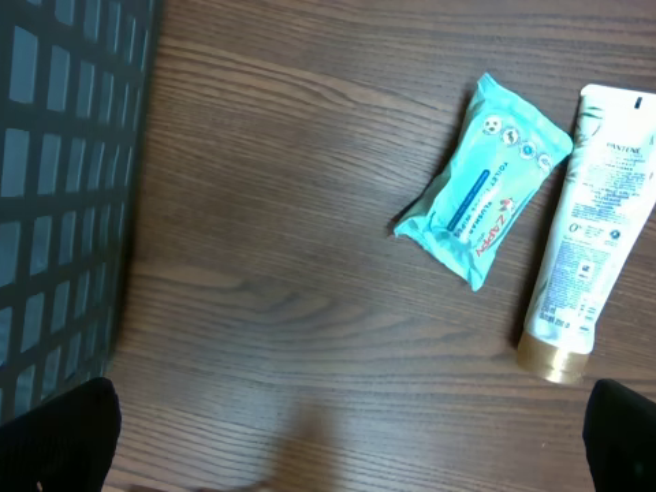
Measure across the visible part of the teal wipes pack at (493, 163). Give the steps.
Real size ≈ 12.4 cm
Edges: (433, 254), (532, 105)
Size in pixels = √((532 - 433)² + (254 - 105)²) = 179 px
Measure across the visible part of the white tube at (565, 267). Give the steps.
Real size ≈ 21.7 cm
Edges: (520, 364), (647, 93)
Size in pixels = √((647 - 520)² + (364 - 93)²) = 299 px
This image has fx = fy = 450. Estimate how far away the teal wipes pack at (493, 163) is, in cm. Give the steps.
Distance = focal length × real size / size in pixels = 450 × 12.4 / 179 = 31.2 cm
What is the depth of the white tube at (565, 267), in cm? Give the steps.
Distance = focal length × real size / size in pixels = 450 × 21.7 / 299 = 32.7 cm
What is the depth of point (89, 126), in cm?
22.6
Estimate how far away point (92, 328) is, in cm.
27.7
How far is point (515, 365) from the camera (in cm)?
36.0
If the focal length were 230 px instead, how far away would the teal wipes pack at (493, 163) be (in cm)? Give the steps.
Distance = focal length × real size / size in pixels = 230 × 12.4 / 179 = 15.9 cm
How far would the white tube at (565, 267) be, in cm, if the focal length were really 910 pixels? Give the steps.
Distance = focal length × real size / size in pixels = 910 × 21.7 / 299 = 66.0 cm
